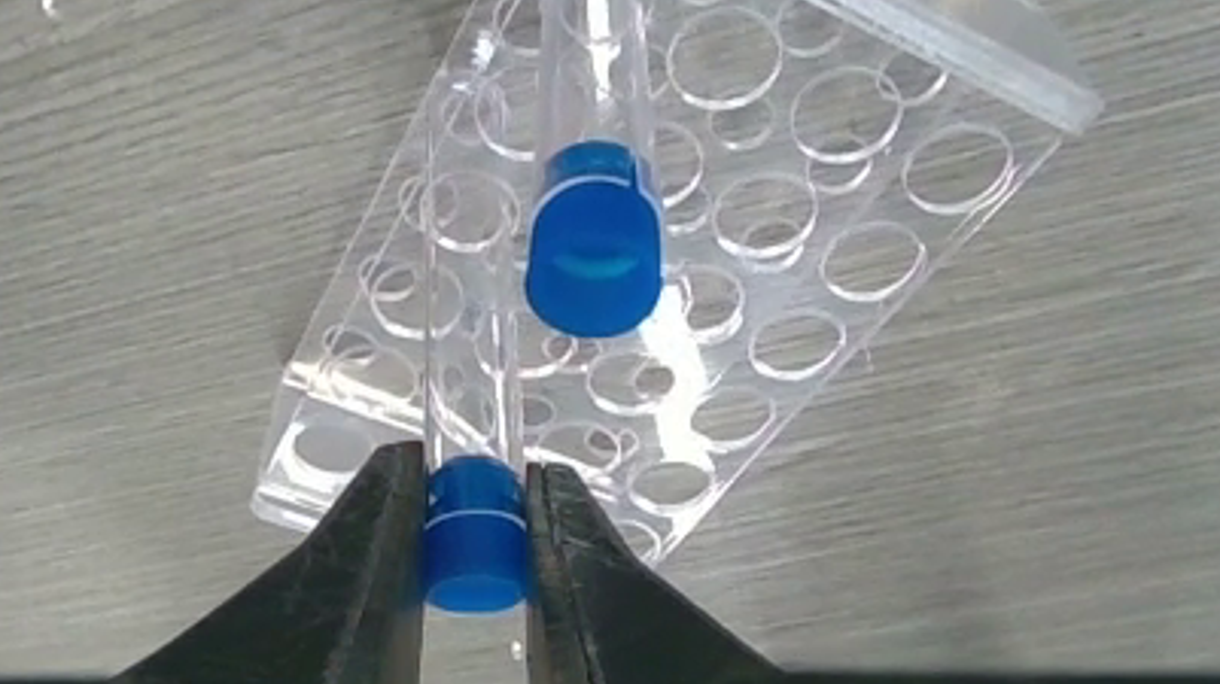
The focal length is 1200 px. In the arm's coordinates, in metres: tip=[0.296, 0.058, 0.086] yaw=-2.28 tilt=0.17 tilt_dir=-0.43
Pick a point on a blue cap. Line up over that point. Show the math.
Blue cap: at (473, 536)
Going straight down, the gripper lands at: (472, 480)
Error right in the image ≈ 0.000 m
Error up in the image ≈ 0.006 m (measured parallel to the ground, though from here the point appears below the landing spot)
Image right, in the arm's axes = (cos(yaw), sin(yaw)) = (cos(-2.28), sin(-2.28)) = (-0.651, -0.759)
Image up, in the arm's axes = (-sin(yaw), cos(yaw)) = (0.759, -0.651)
Move = error right × image right + error up × image up = 0.000 × (-0.651, -0.759) + 0.006 × (0.759, -0.651) = (0.005, -0.004) m
New position = tip + move = (0.296, 0.058) + (0.005, -0.004) = (0.301, 0.054) m
Distance to move = √(0.005² + (-0.004)²) = 0.006 m
Lined up before the move (within 0.02 m)? 0.006 < 0.02, so yes
